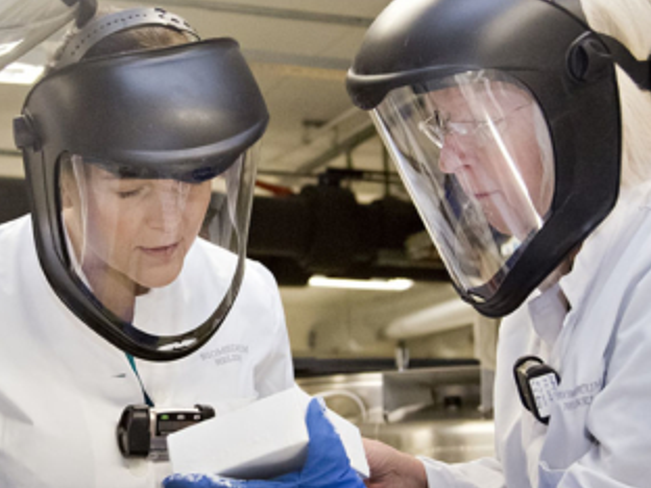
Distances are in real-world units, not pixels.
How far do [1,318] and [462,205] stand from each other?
60 cm

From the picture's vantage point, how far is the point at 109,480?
4.98ft

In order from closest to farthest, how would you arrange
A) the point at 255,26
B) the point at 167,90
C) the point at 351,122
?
the point at 167,90
the point at 255,26
the point at 351,122

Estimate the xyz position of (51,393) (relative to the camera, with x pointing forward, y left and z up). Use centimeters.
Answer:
(154, 35, -19)

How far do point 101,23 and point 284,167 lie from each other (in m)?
5.78

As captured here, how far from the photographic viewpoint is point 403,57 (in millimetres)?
1377

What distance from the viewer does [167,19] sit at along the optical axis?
1504 millimetres

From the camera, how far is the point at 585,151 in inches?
55.1

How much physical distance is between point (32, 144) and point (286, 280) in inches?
190

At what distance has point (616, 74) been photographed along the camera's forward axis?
1435 millimetres

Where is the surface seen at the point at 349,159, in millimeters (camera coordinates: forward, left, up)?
(6904, -128, 468)

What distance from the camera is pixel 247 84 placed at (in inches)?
56.8

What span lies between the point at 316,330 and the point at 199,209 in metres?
9.88

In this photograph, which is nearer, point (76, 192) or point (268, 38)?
point (76, 192)

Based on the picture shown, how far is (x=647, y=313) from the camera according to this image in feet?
4.31

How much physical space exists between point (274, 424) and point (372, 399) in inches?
140

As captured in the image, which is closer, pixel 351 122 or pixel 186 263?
pixel 186 263

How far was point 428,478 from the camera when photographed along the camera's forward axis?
69.9 inches

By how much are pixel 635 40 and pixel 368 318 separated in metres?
9.07

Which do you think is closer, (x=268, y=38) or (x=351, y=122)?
(x=268, y=38)

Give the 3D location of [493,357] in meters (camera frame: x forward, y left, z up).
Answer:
(2.06, -0.27, -0.19)

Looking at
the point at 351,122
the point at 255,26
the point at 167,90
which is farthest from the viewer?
the point at 351,122

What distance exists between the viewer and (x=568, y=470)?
133 centimetres
